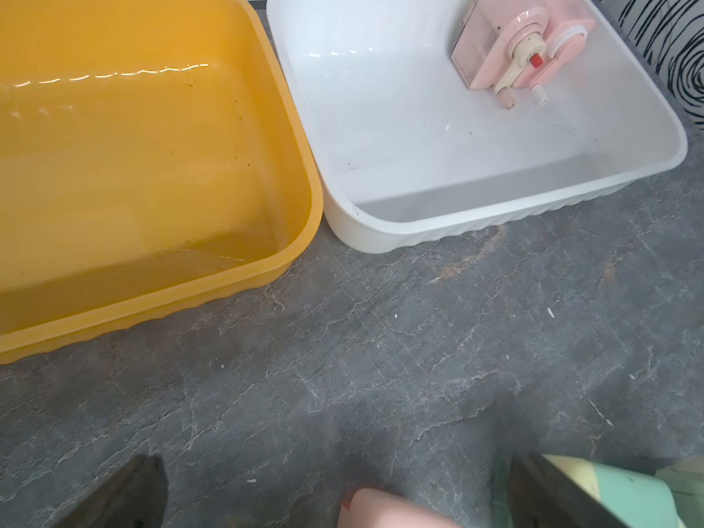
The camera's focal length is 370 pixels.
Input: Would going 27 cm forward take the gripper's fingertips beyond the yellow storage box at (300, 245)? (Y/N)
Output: Y.
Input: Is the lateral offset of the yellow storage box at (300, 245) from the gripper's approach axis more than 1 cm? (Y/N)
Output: Y.
